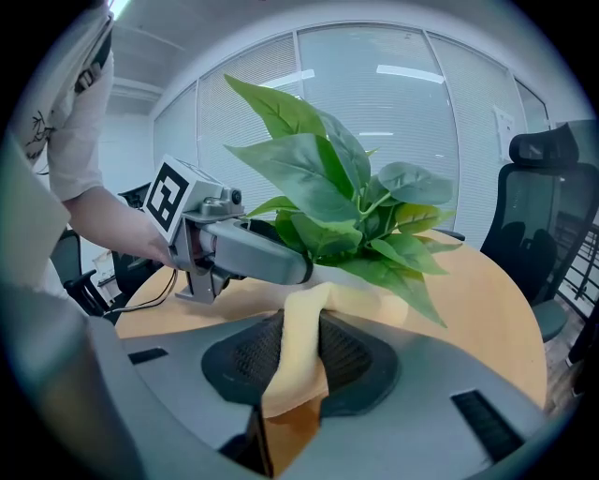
Find the depth of the spot at pixel 208,172. Use centimeters.
Answer:
116.5
Find the depth of the spot at pixel 182,294. Use centimeters.
Answer:
14.6
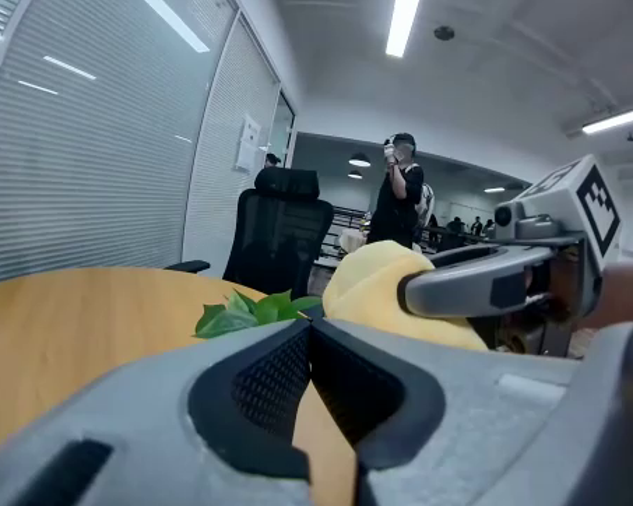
Find the depth of the spot at pixel 270,185. Use centimeters.
Answer:
107.8
Find the depth of the spot at pixel 414,102. Use centimeters.
Answer:
259.8
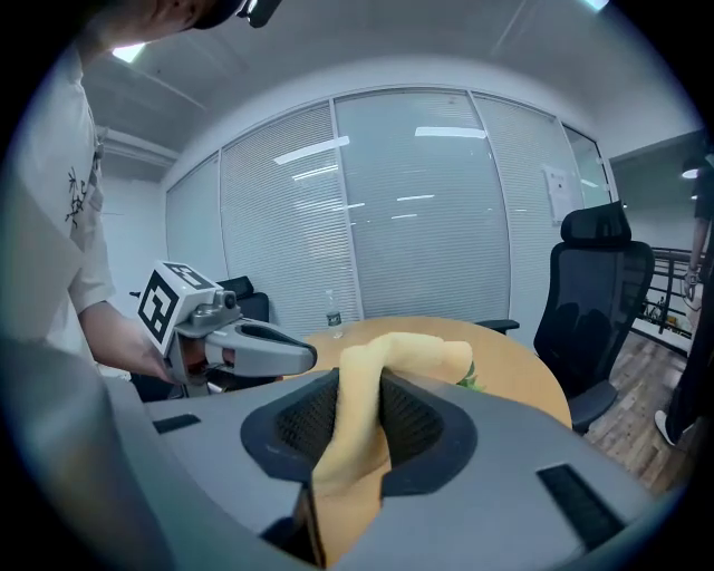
Find the depth of the spot at pixel 456,269. Use centimeters.
Answer:
104.2
Find the depth of the spot at pixel 359,226. Use centimeters.
Answer:
108.0
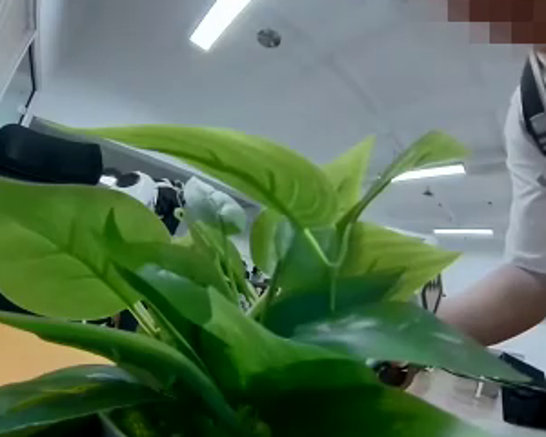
Find the depth of the spot at pixel 301,215. Use centimeters.
Answer:
11.7
Find the depth of the spot at pixel 71,110. Use centimeters.
Answer:
255.2
